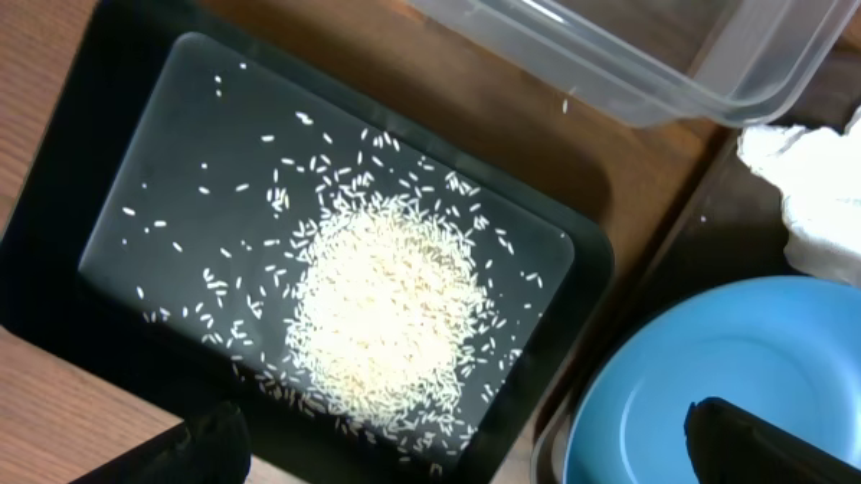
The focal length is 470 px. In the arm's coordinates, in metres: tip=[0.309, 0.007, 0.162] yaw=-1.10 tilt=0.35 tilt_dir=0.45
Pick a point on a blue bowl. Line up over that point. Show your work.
Blue bowl: pixel (795, 346)
Spot straight below the gripper: (460, 287)
Offset right in the image ≈ 0.186 m
Offset up in the image ≈ -0.030 m
Image right, in the arm's axes = (cos(yaw), sin(yaw)) = (cos(-1.10), sin(-1.10)) = (0.454, -0.891)
Image up, in the arm's axes = (-sin(yaw), cos(yaw)) = (0.891, 0.454)
Move = offset right × image right + offset up × image up = 0.186 × (0.454, -0.891) + (-0.030) × (0.891, 0.454) = (0.058, -0.179) m
Target = tip + move = (0.309, 0.007) + (0.058, -0.179) = (0.367, -0.172) m
Distance to move = √(0.058² + (-0.179)²) = 0.188 m
Lined up already (within 0.02 m)? 0.188 ≥ 0.02, so no
